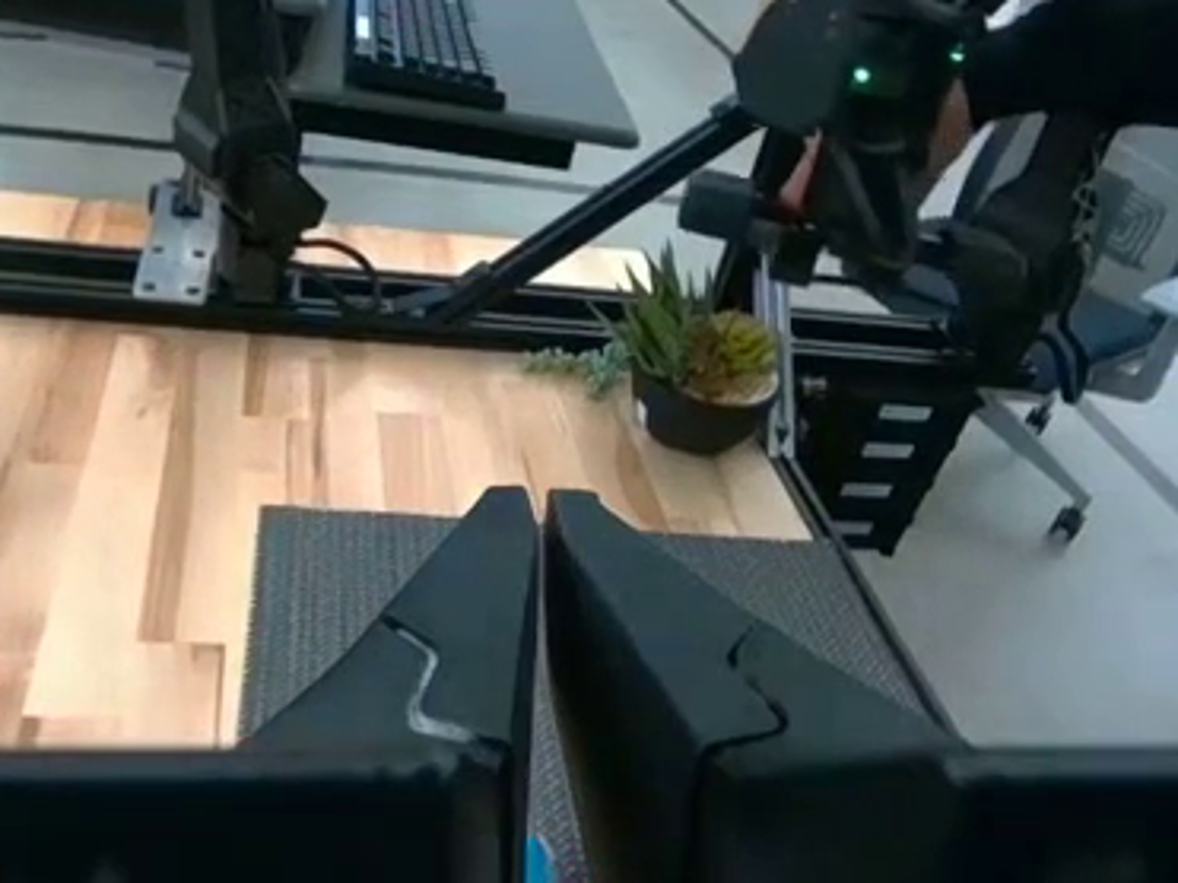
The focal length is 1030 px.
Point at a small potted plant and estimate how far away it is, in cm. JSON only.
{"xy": [700, 347], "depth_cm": 67.7}
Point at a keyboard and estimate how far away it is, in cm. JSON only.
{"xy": [417, 52], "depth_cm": 104.0}
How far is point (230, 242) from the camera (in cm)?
72.7
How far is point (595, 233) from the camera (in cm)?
72.8
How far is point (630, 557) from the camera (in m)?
0.087
